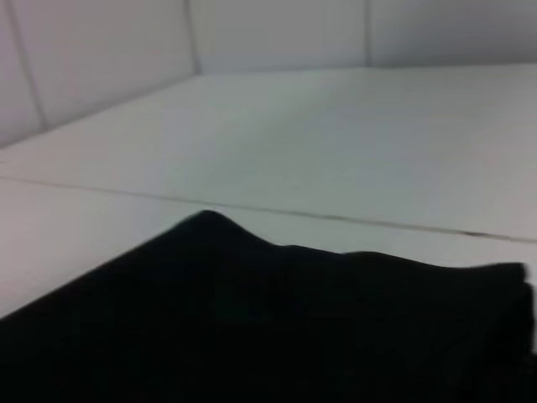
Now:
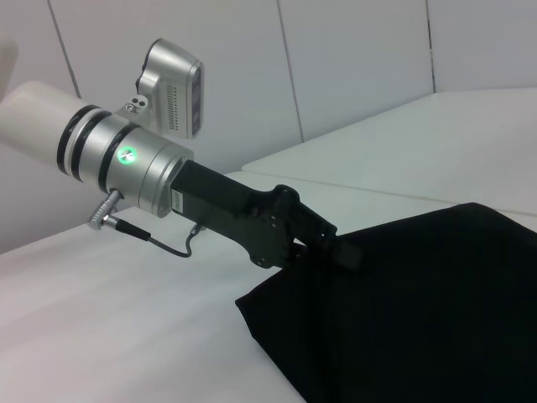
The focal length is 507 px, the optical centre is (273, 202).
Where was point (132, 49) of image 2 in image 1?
out of view
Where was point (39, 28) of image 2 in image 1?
out of view
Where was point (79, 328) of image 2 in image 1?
out of view
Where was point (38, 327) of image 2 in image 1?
out of view
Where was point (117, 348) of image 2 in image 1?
out of view
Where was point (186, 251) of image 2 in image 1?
out of view
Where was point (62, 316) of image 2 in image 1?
out of view
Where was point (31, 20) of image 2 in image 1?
out of view
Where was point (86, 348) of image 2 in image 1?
out of view
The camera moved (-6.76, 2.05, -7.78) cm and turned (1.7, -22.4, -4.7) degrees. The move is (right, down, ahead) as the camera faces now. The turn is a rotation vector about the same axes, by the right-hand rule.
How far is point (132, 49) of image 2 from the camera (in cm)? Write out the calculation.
Match in image 1: out of view, so can't triangulate
Estimated depth ≈ 83.7 cm
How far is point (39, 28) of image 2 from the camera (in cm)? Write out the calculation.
Match in image 1: out of view, so can't triangulate
Estimated depth ≈ 76.1 cm
